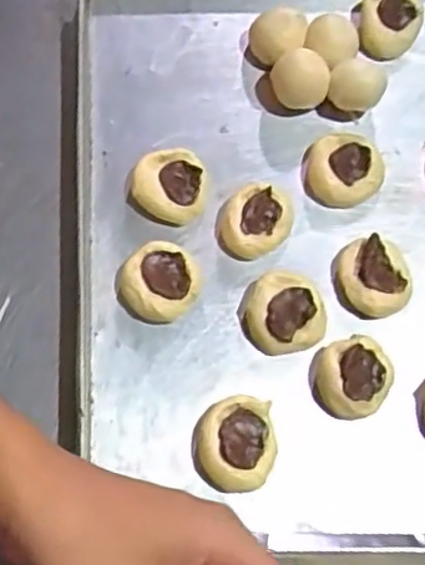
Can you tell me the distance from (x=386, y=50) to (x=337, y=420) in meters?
0.307

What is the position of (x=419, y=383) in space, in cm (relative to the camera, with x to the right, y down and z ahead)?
(13.5, 6.8, 47.8)

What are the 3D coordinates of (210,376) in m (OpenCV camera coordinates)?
(-0.002, 0.062, 0.461)

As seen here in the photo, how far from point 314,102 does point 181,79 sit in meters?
0.103

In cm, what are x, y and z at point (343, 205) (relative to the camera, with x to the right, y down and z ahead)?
(9.3, -5.4, 52.8)

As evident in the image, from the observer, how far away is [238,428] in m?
0.434

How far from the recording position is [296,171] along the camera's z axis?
0.533 metres

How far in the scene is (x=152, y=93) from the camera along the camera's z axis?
540 mm

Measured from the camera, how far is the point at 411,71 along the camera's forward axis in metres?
0.592

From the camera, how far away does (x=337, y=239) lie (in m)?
0.517

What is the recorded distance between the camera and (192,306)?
1.550 ft

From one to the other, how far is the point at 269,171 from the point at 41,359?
0.217 m

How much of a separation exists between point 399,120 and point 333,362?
0.214m

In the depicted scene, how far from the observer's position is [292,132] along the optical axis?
1.807ft

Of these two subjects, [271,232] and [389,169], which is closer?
[271,232]

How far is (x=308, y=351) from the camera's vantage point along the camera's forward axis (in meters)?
0.475

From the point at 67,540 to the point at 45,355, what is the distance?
0.201 metres

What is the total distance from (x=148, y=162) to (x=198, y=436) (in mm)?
195

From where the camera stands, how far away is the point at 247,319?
47.0 centimetres
